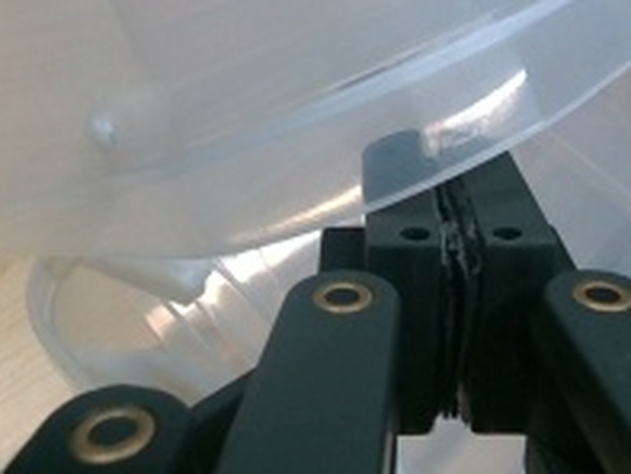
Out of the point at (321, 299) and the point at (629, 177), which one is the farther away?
That's the point at (629, 177).

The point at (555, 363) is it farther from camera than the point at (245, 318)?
No

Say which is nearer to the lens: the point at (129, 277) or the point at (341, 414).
The point at (341, 414) is closest.

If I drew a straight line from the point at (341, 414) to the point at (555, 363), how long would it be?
27 millimetres or so.

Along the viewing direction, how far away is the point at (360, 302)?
Estimated at 79 millimetres.

